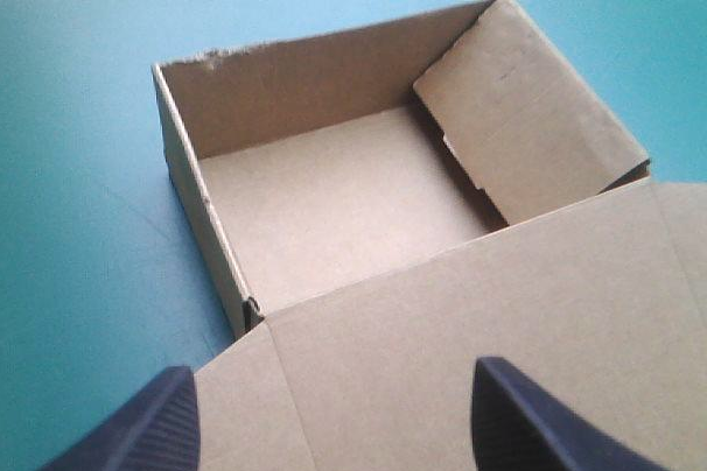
the box at (340, 157) left-right offset from the gripper axis: Right: 1 cm
the box at (340, 157) ahead of fingertips along the gripper's axis: 37 cm
